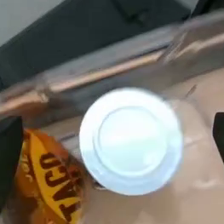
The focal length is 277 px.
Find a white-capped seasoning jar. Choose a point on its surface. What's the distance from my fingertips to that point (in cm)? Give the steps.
Where the fingertips would meet: pixel (116, 122), depth ≈ 11.0 cm
White-capped seasoning jar: pixel (131, 141), depth ≈ 12.1 cm
Forward = object depth - fingertip depth = 12.1 - 11.0 = 1.1 cm
Right of the fingertips ≈ 0.8 cm
Down from the fingertips ≈ 1.0 cm
Distance = sqrt(forward^2 + right^2 + down^2) = sqrt(1.1^2 + 0.8^2 + 1.0^2) = 1.7 cm
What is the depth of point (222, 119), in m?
0.10
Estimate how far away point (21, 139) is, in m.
0.11
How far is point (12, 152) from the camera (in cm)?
9.5
